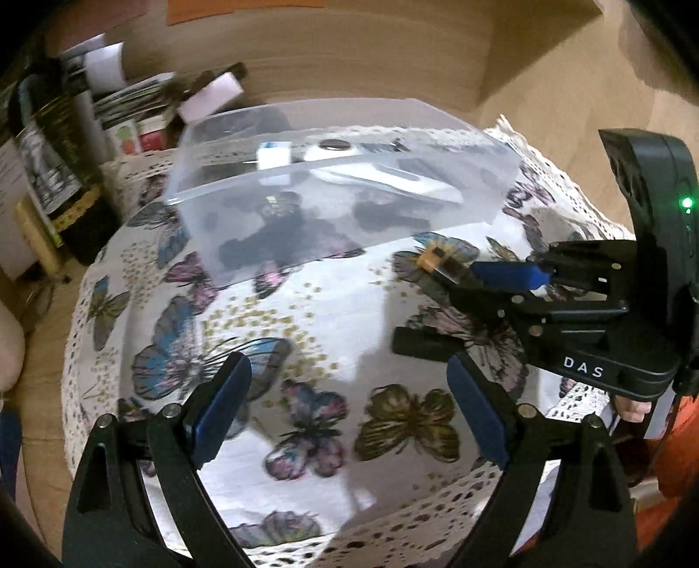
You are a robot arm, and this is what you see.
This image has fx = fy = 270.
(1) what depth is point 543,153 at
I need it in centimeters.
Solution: Estimated at 31cm.
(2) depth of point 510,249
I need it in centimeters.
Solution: Estimated at 21cm.
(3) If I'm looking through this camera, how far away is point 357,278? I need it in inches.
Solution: Around 7in.
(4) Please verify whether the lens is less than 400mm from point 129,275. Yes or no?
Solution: Yes.
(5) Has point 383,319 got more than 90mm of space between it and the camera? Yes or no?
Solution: Yes.
